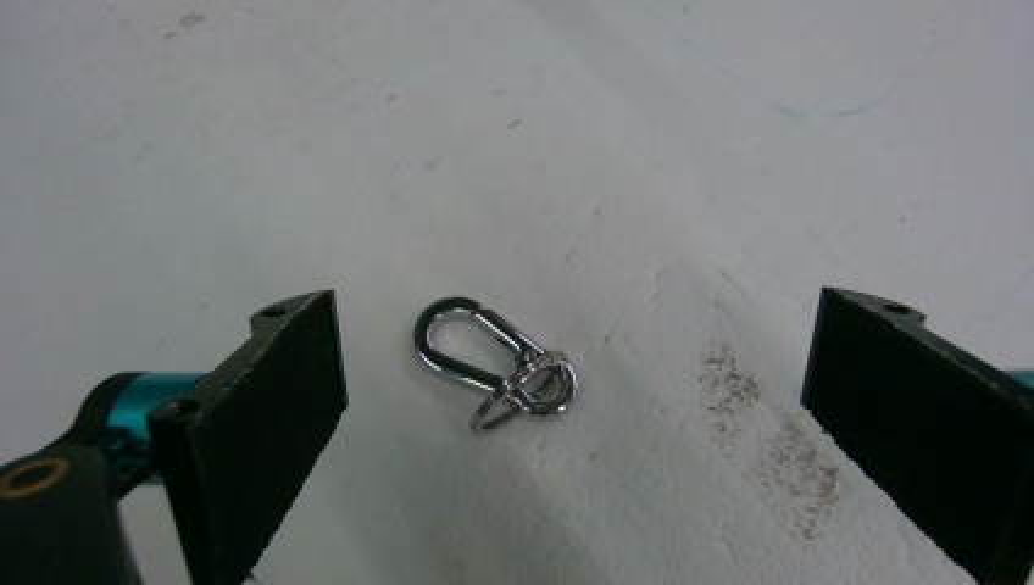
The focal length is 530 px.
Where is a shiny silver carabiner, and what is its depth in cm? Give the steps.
Position in the image: (510, 393)
Edge pixels: (449, 297), (534, 413)
Size in pixels = sqrt((534 - 449)^2 + (413 - 297)^2) = 144 px
Real size ≈ 4.2 cm
Distance = focal length * real size / size in pixels = 530 * 4.2 / 144 = 15.5 cm
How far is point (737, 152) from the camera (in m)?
0.187
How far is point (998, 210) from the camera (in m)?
0.182
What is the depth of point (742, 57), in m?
0.203
